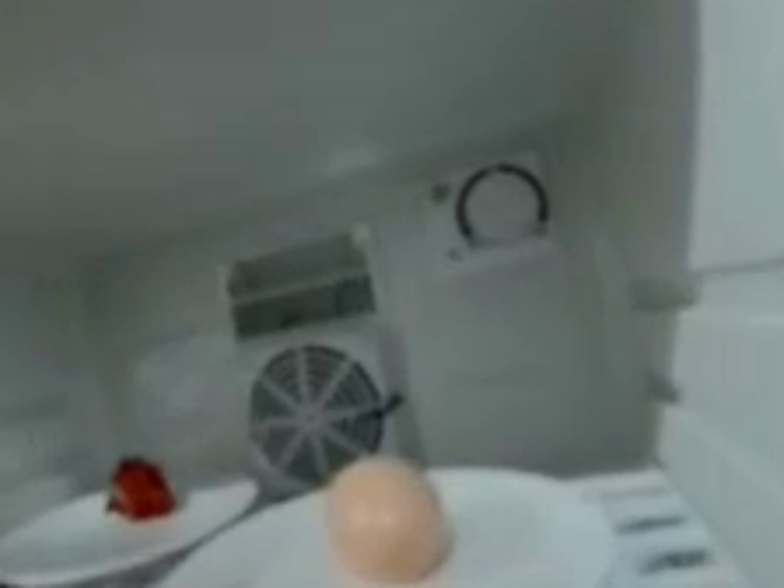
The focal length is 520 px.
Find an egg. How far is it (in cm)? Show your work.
Location: (390, 526)
Edges: (327, 521), (449, 521)
Size in the image = 449 − 327 = 122 px
True size ≈ 4.1 cm
Distance from the camera = focal length × true size ÷ size in the image = 520 × 4.1 ÷ 122 = 17.5 cm
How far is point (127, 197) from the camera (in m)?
0.245
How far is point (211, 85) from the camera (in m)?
0.164
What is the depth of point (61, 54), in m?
0.129
